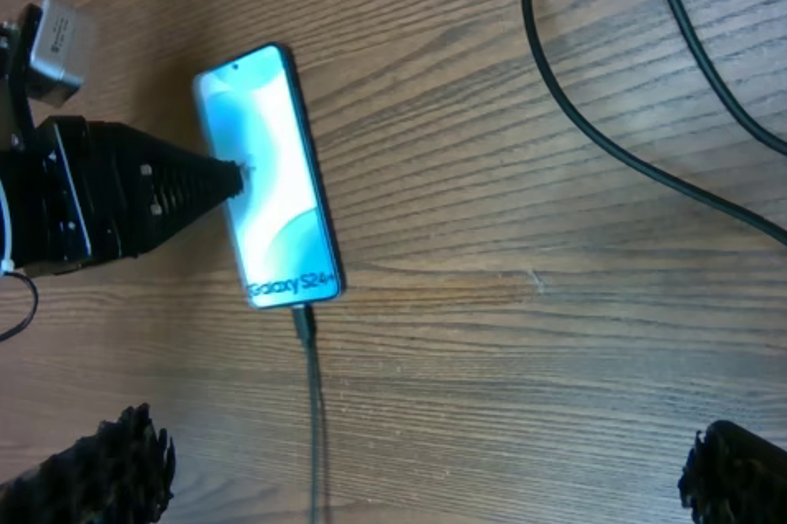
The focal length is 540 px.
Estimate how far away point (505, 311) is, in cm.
29.3
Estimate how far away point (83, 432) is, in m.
0.50
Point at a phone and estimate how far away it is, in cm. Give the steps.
Location: (250, 101)
Endpoints: (239, 57), (296, 304)
Apparent span = √((296 - 239)² + (304 - 57)²) = 253 px
True span ≈ 15.8 cm
Distance = focal length · true span / apparent span = 540 · 15.8 / 253 = 33.7 cm
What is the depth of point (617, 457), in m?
0.28
